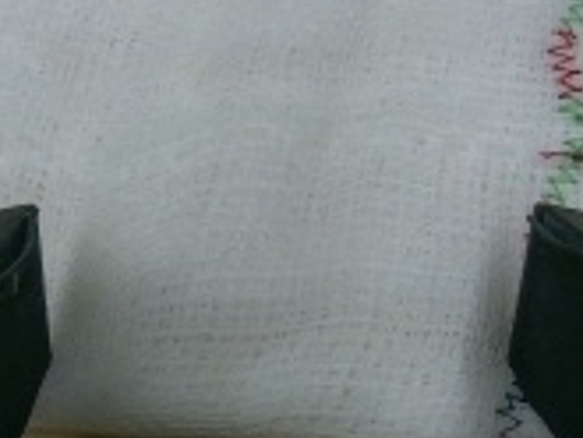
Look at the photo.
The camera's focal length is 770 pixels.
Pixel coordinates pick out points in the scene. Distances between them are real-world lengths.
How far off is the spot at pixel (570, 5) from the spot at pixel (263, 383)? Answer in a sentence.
Between the spot at pixel (263, 383) and the spot at pixel (570, 5), the distance is 3.3 inches.

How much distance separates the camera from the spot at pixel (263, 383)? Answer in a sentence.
The camera sees the spot at pixel (263, 383) at a depth of 4.2 inches.

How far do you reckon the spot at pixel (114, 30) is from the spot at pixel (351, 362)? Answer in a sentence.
The spot at pixel (351, 362) lies at a distance from the spot at pixel (114, 30) of about 2.8 inches.

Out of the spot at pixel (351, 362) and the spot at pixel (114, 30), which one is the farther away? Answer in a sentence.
In this photo, of the spot at pixel (351, 362) and the spot at pixel (114, 30), the more distant one is the spot at pixel (114, 30).

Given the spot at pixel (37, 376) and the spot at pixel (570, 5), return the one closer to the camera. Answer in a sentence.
In the comparison between the spot at pixel (37, 376) and the spot at pixel (570, 5), the closer to the camera is the spot at pixel (37, 376).

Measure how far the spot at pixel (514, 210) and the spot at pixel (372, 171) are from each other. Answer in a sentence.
The spot at pixel (514, 210) and the spot at pixel (372, 171) are 0.9 inches apart.

